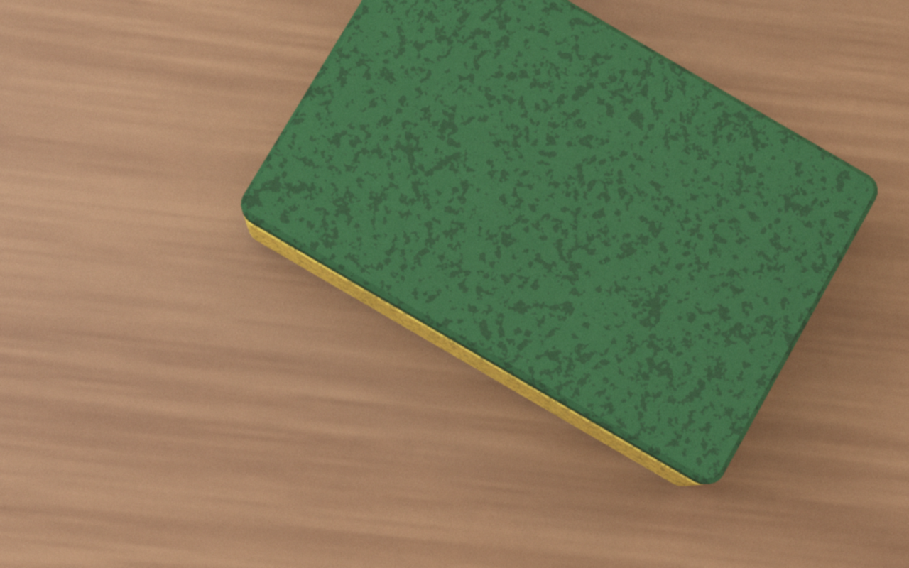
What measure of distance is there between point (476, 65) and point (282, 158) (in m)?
0.039

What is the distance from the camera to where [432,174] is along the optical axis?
0.330 meters

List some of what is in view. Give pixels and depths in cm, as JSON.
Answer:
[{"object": "sponge", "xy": [563, 216], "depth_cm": 33.0}]

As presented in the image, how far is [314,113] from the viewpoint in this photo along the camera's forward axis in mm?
330

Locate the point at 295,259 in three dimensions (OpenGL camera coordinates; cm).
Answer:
(-3.0, 0.5, -34.7)

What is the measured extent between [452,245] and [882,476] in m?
0.099

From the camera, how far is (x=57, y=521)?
1.135ft

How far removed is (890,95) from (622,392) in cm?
9.0

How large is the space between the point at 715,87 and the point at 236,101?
94 millimetres

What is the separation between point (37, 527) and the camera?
0.346m

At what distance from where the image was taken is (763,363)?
1.079ft

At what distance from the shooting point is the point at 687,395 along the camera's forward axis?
327 millimetres

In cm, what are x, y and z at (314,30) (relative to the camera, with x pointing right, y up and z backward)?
(-2.8, 5.0, -36.1)

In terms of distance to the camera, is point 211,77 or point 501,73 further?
point 211,77

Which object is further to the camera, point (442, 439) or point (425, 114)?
point (442, 439)

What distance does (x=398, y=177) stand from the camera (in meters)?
0.329

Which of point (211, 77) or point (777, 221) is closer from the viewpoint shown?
point (777, 221)

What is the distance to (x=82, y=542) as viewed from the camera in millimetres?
346
